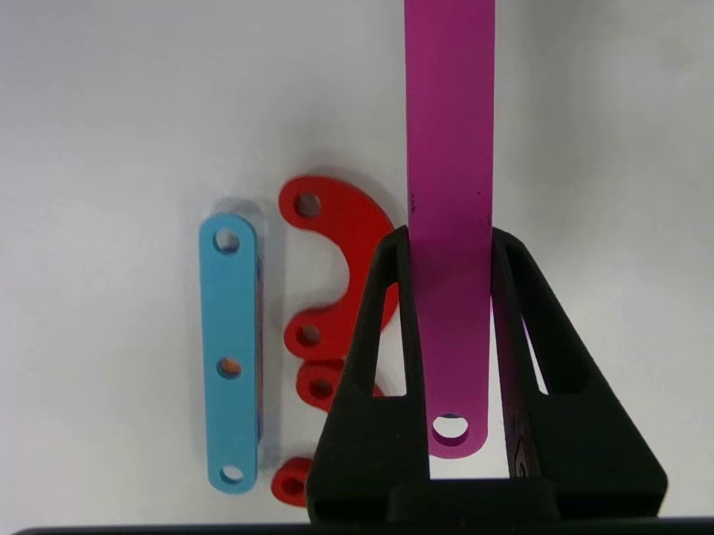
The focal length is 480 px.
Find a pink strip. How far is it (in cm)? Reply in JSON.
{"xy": [450, 223], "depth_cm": 11.6}
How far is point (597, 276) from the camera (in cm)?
18.4
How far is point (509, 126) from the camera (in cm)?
16.9
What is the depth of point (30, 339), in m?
0.196
